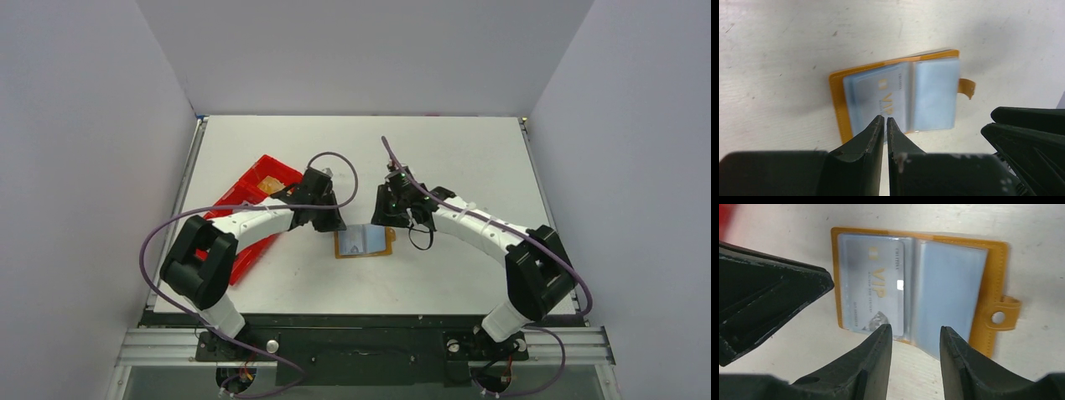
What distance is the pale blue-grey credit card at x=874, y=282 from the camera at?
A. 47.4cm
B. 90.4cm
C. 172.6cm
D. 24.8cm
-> D
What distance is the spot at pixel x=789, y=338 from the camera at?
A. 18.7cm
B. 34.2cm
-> B
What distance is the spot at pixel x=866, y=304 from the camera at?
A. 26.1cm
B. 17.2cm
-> A
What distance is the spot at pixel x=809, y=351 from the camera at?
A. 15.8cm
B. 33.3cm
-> B
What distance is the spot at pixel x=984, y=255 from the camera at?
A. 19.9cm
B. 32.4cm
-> A
